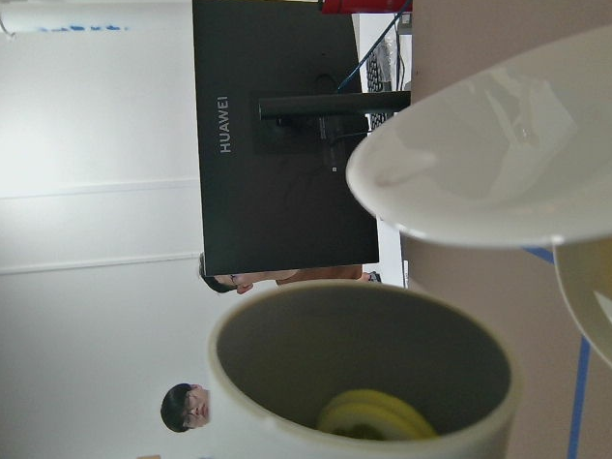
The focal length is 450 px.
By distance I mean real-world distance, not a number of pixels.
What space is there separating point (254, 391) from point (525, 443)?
441mm

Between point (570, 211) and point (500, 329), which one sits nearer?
point (570, 211)

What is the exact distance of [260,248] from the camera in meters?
0.787

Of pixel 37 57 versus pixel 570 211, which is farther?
pixel 37 57

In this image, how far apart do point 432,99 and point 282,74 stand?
0.740m

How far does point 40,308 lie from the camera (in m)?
2.626

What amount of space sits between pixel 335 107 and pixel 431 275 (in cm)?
32.1

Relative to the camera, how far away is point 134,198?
2.582m

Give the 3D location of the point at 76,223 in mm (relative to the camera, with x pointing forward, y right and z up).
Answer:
(2562, -1311, 36)

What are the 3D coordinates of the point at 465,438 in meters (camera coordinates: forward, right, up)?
(0.100, 0.036, -0.047)

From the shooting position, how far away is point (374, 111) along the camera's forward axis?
77.7cm

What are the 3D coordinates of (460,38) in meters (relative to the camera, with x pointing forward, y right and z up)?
(0.530, 0.184, 0.227)

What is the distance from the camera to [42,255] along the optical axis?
256.8cm

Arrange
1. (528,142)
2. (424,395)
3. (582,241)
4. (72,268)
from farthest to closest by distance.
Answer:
(72,268), (582,241), (424,395), (528,142)

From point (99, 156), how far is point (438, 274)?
7.712 ft

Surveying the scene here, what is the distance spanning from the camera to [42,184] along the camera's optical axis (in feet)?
8.182

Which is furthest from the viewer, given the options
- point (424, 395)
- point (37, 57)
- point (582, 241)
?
point (37, 57)

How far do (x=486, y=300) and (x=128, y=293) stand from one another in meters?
2.535

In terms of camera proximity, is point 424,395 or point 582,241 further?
point 582,241

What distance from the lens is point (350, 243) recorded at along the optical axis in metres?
0.817

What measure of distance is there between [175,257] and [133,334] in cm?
54.9

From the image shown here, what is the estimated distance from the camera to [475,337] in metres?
0.141

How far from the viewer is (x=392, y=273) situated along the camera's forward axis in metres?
1.192
